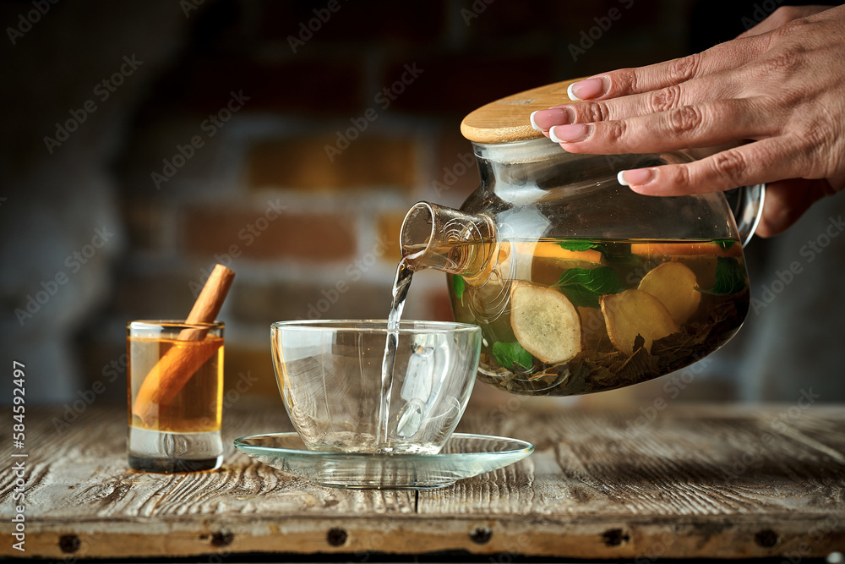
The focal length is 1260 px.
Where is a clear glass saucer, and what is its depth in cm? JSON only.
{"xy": [384, 466], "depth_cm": 54.2}
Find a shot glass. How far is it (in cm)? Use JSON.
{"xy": [174, 396], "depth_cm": 60.5}
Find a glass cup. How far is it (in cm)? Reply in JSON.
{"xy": [374, 383], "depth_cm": 57.5}
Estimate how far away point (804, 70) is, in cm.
59.9
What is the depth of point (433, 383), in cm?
58.1
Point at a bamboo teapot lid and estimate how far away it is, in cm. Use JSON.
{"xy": [513, 114], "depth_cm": 60.4}
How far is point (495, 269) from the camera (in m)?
0.598
